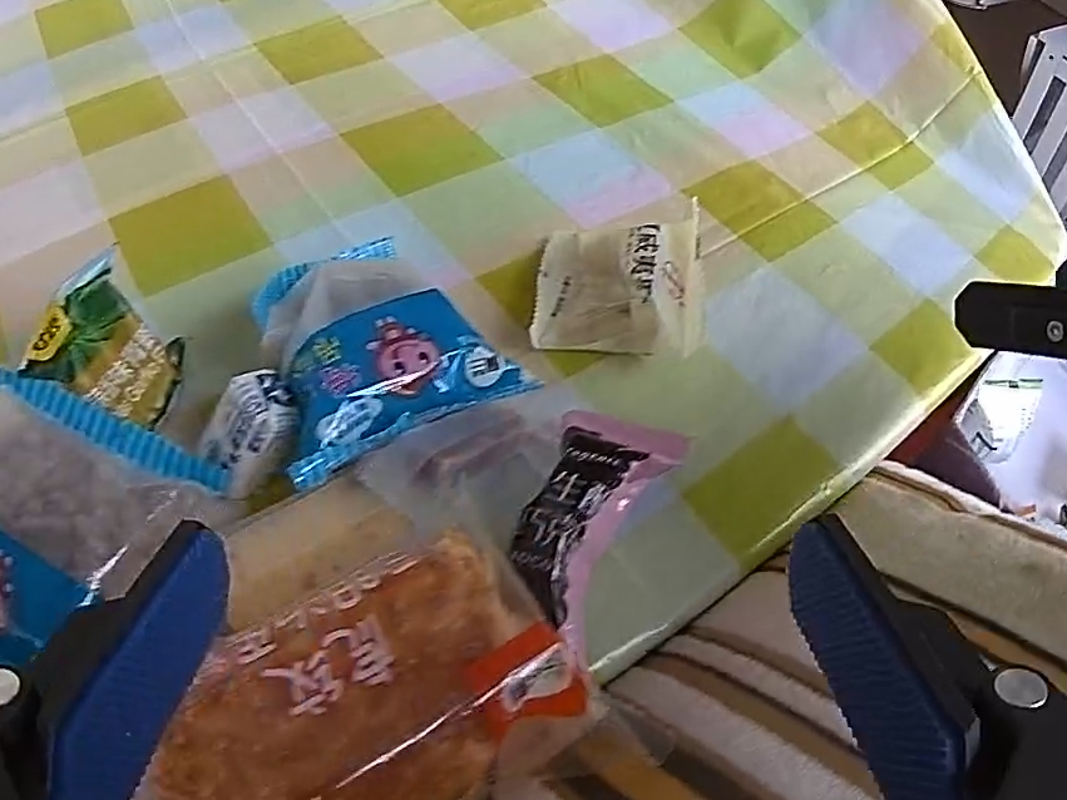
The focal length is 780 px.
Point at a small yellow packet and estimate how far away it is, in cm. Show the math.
Location: (621, 289)
Edges: (538, 275), (700, 279)
Span in the image = sqrt((700 - 538)**2 + (279 - 275)**2) = 162 px
Physical span ~ 5.8 cm
Distance = focal length * physical span / span in the image = 780 * 5.8 / 162 = 27.9 cm
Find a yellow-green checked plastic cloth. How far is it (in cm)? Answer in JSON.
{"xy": [225, 11], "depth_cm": 41.8}
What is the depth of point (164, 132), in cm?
34.0
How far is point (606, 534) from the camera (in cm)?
21.0
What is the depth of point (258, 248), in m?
0.291
